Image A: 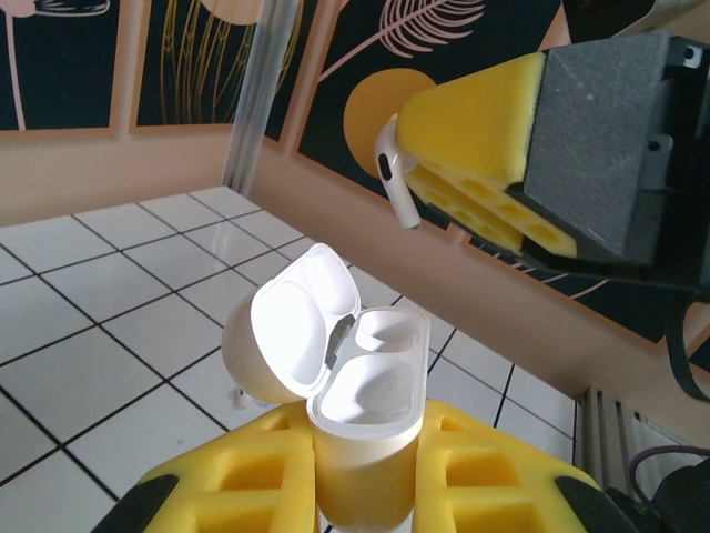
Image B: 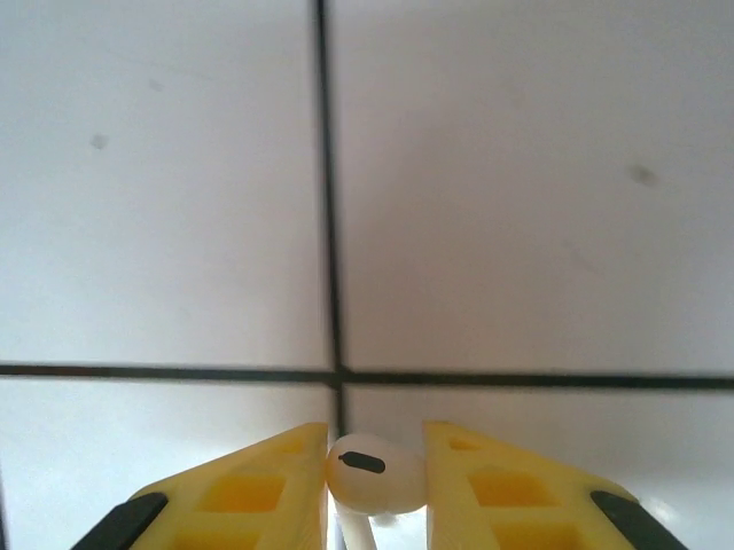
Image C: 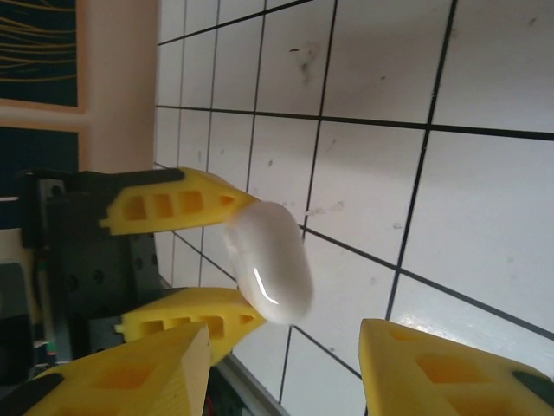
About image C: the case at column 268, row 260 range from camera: 0.131 m
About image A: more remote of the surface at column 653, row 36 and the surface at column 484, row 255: The surface at column 484, row 255
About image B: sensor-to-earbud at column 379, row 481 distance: 0.087 m
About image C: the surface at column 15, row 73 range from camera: 0.535 m
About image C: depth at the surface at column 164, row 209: 0.144 m
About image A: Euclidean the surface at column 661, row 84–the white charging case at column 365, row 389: 0.110 m
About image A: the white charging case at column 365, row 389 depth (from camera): 0.086 m
